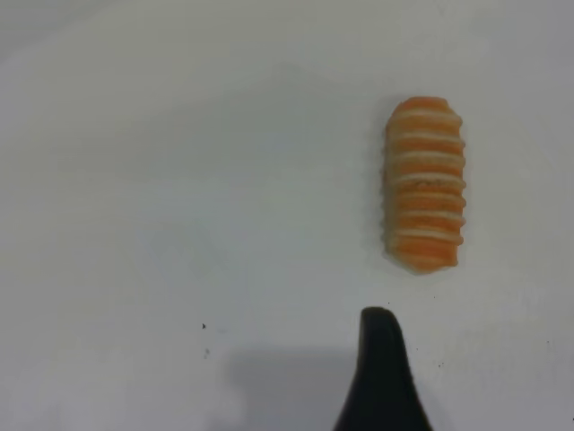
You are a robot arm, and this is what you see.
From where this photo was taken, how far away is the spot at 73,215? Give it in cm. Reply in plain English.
I'd say 48.7 cm.
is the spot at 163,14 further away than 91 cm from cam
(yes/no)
No.
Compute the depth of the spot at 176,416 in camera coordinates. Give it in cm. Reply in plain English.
Around 44.0 cm.
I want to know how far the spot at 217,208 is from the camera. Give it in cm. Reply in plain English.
Maybe 48.1 cm.
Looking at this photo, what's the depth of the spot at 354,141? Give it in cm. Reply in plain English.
Around 49.0 cm.
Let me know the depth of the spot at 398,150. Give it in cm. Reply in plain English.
It's roughly 45.5 cm from the lens.
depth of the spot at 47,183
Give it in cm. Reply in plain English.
About 49.6 cm.
